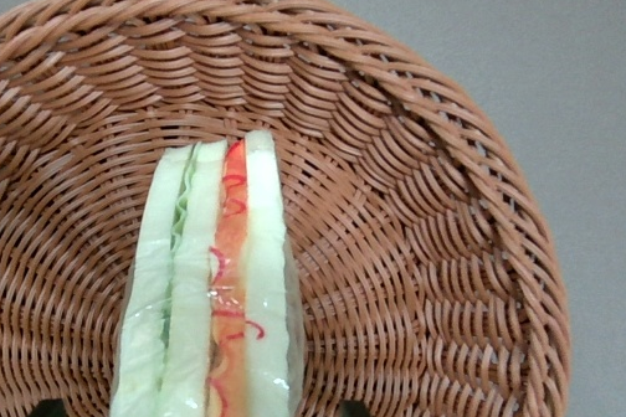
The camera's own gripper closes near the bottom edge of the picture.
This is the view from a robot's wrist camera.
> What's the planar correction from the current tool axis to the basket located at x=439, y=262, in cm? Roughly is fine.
Right 10 cm; up 4 cm
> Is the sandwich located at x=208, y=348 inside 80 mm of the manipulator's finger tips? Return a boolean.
True
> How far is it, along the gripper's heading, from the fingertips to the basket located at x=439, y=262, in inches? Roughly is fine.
Approximately 2 in
